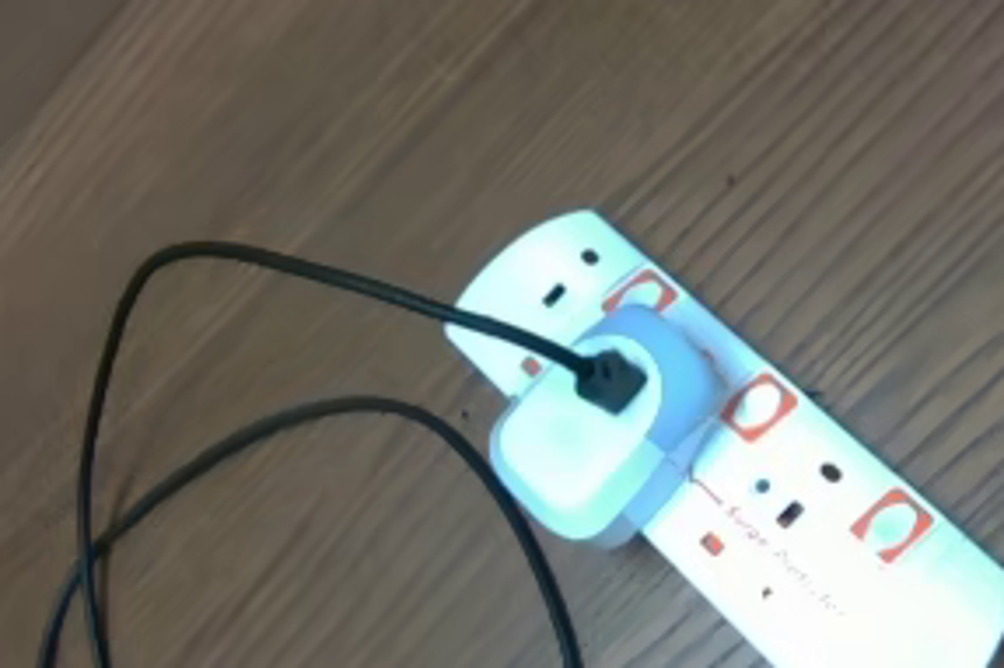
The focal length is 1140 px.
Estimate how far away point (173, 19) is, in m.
0.50
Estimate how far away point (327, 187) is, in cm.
45.3
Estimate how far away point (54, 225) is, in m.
0.50
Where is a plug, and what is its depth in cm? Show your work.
Position in the image: (596, 435)
Endpoints: (529, 512), (695, 346)
Span in the image = √((695 − 529)² + (512 − 346)²) = 235 px
True span ≈ 6.8 cm
Distance = focal length × true span ÷ span in the image = 1140 × 6.8 ÷ 235 = 33.0 cm
